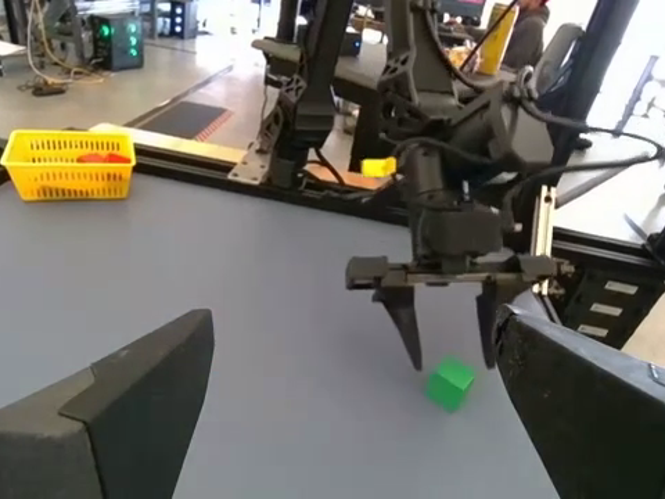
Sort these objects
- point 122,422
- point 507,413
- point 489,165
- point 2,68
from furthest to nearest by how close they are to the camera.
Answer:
point 2,68 → point 507,413 → point 489,165 → point 122,422

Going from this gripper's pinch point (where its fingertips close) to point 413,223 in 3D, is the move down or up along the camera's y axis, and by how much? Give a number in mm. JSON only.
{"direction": "up", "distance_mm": 43}

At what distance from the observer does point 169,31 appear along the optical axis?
17.638 ft

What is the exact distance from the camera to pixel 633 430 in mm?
67

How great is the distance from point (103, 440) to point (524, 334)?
0.258 feet

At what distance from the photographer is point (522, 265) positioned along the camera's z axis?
0.389 meters

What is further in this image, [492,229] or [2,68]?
[2,68]

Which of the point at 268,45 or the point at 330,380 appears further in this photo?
the point at 268,45

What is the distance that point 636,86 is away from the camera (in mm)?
3835

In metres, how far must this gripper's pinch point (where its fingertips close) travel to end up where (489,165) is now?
0.295

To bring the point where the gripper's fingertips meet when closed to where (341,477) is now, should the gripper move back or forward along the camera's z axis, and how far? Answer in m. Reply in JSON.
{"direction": "forward", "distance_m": 0.208}

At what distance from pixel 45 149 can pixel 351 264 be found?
498 mm

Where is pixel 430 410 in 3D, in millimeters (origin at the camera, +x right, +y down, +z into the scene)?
(84, 139, 389)

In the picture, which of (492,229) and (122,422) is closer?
(122,422)

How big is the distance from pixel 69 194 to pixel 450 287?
501mm

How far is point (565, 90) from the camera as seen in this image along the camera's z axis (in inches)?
22.31

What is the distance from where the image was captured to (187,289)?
0.468 m

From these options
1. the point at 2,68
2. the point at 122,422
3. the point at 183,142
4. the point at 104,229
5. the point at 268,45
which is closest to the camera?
the point at 122,422

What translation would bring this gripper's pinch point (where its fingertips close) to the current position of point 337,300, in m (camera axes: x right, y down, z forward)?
(0.000, 0.036, 0.388)

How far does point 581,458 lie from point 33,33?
5.137 m

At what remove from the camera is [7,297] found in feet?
1.336

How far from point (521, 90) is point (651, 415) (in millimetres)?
348

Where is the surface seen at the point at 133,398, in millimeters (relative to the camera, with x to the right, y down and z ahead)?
(-31, 23, 67)

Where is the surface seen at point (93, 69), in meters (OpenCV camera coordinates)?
(-2.277, -1.709, 4.150)

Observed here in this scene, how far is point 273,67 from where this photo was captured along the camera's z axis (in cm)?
103.0

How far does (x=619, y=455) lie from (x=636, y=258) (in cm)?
74.5

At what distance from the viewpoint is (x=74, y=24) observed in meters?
4.043
